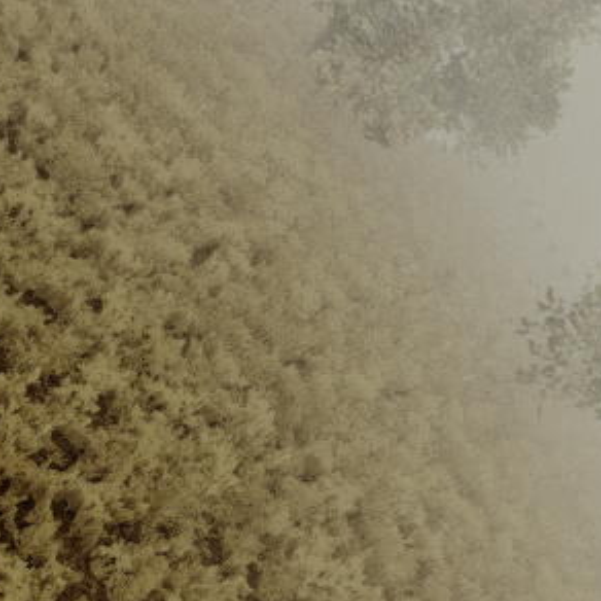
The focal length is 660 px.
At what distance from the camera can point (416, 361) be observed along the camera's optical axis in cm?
1285

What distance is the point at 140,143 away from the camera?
29.2 ft

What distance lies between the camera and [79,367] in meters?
5.93

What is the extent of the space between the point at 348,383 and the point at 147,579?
5.16 m

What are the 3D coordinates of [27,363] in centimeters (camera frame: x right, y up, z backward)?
(-243, -59, -584)

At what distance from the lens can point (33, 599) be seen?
445cm

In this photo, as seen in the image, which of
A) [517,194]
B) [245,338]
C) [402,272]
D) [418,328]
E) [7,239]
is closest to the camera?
[7,239]

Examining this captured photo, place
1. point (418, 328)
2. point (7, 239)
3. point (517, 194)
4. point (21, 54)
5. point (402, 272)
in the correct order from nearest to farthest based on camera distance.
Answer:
point (7, 239) < point (21, 54) < point (418, 328) < point (402, 272) < point (517, 194)

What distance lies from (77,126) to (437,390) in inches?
314

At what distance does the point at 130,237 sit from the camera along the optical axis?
7.73m

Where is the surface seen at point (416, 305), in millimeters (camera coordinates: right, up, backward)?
(2415, -179, -13737)

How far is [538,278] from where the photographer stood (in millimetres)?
28771

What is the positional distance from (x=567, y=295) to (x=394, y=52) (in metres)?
23.6

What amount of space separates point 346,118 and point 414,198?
3.09m

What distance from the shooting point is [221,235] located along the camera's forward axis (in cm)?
969

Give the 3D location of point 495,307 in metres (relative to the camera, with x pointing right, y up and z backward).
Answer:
(5.83, -0.32, -19.85)

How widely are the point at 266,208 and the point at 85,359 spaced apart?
5.89 meters

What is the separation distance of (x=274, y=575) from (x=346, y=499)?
1.48 m

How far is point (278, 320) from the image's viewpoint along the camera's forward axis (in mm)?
9651

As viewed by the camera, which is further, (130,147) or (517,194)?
(517,194)

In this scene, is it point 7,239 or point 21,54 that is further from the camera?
point 21,54

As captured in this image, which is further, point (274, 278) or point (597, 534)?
point (597, 534)

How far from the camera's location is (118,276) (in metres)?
7.28
